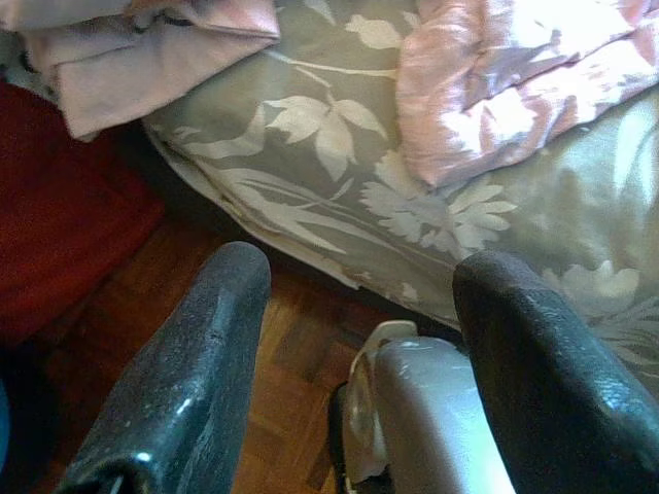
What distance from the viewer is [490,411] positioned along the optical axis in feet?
0.27

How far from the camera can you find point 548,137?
0.853 ft

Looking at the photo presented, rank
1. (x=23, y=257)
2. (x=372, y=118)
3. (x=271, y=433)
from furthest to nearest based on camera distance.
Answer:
(x=271, y=433)
(x=23, y=257)
(x=372, y=118)

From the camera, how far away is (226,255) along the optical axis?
0.09 meters

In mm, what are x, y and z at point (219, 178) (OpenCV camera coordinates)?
(-101, -62, 378)

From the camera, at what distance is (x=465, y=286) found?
9.8 centimetres

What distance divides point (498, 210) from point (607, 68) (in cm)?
11.0

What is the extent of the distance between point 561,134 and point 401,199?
0.364 feet

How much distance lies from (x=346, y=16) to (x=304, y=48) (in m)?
0.04

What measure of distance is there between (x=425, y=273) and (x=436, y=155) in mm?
145

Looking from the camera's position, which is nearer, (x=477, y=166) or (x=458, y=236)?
(x=477, y=166)

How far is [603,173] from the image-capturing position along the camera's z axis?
0.866 ft

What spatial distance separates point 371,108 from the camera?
0.28m

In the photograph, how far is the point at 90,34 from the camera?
10.40 inches

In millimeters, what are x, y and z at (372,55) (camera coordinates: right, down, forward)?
(28, -130, 279)

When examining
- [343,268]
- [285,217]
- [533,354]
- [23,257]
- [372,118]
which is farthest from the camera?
[23,257]

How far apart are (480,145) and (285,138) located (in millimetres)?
136

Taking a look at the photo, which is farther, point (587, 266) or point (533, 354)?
point (587, 266)

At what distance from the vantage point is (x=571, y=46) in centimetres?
25.8

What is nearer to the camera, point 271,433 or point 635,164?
point 635,164

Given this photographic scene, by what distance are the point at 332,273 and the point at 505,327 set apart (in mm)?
405

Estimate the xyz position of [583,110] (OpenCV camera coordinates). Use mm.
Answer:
(157, -85, 256)

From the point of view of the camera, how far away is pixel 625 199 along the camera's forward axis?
263 millimetres
